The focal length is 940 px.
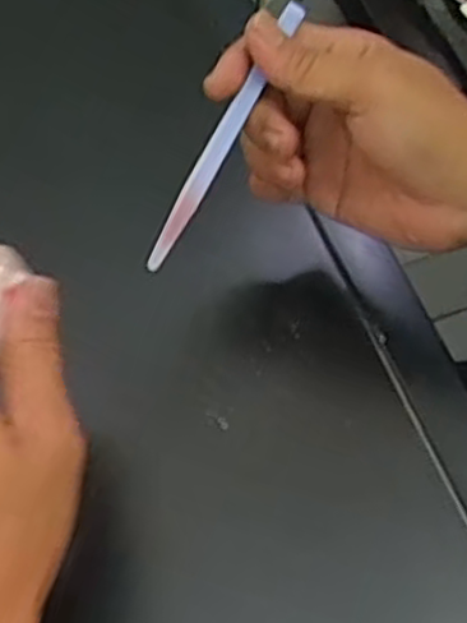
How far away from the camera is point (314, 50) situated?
0.427 metres

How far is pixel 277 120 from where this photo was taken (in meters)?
0.415

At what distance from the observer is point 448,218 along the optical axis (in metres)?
0.421

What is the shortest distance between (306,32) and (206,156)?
0.079 m

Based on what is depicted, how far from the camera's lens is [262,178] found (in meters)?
0.445

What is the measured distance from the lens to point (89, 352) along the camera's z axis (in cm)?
70.3

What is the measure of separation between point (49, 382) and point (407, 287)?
0.816 feet

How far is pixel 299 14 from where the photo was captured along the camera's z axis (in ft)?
1.410

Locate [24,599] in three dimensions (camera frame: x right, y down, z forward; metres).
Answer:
(-0.070, 0.096, 0.334)

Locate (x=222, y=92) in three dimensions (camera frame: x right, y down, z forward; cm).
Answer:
(-0.5, -9.9, 41.3)

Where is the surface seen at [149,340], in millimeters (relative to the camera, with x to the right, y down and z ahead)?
(-62, 20, 703)

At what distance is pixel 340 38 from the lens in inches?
16.90

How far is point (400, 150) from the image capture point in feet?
1.328

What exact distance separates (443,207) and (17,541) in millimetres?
225

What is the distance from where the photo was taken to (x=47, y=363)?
14.54 inches

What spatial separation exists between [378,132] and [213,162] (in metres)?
0.074
